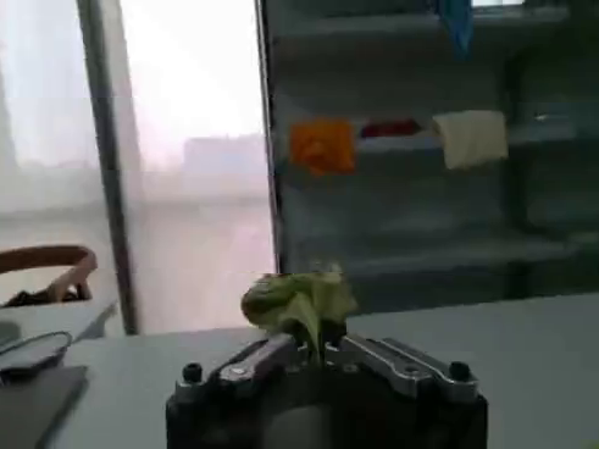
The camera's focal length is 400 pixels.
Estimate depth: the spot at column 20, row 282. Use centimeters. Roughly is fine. roughly 167 cm
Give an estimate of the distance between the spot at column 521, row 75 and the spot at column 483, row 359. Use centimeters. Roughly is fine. roughly 135 cm
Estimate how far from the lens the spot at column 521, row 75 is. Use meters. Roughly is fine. roughly 1.49 m
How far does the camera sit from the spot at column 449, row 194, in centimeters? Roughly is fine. roughly 160 cm
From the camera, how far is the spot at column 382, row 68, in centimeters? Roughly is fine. roughly 154 cm
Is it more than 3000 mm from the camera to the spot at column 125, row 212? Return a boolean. false
